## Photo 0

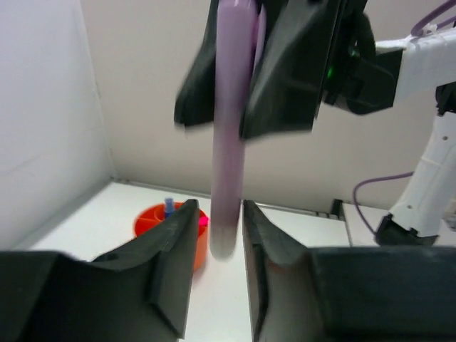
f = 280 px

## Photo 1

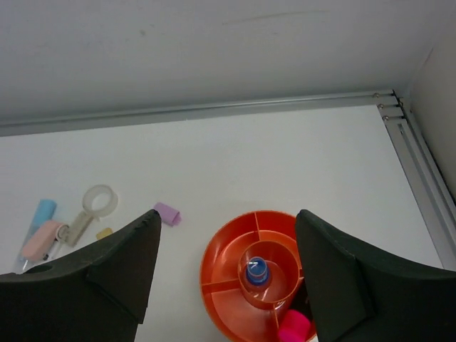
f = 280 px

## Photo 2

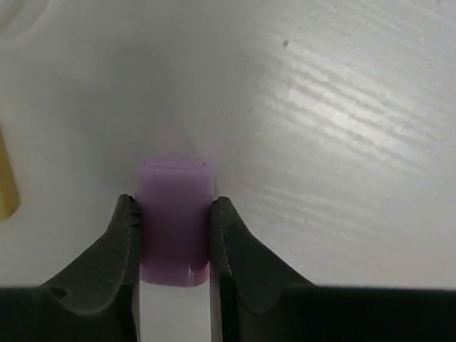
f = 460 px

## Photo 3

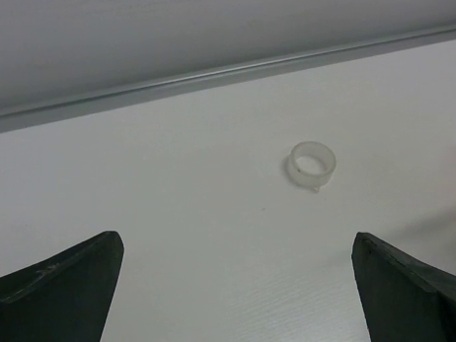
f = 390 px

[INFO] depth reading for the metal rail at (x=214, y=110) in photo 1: 56.2 cm.
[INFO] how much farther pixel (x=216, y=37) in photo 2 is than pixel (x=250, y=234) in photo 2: 3.1 cm.
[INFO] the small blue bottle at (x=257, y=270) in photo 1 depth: 24.7 cm.
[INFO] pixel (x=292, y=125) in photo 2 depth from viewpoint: 15.1 cm.
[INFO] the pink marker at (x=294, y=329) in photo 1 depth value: 26.6 cm.
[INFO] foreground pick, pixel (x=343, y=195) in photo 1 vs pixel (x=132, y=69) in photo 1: Pixel (x=343, y=195) in photo 1.
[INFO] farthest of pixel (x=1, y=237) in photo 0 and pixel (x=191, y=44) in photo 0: Pixel (x=191, y=44) in photo 0.
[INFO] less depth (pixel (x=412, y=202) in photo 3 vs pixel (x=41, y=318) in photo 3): Pixel (x=41, y=318) in photo 3.
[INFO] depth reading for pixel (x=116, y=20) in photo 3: 46.7 cm.
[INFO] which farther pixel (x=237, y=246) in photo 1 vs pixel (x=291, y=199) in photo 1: Pixel (x=291, y=199) in photo 1.
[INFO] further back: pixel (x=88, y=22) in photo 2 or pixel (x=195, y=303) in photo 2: Pixel (x=195, y=303) in photo 2.
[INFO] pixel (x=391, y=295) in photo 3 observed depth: 10.4 cm.
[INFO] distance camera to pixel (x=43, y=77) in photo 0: 64.7 cm.
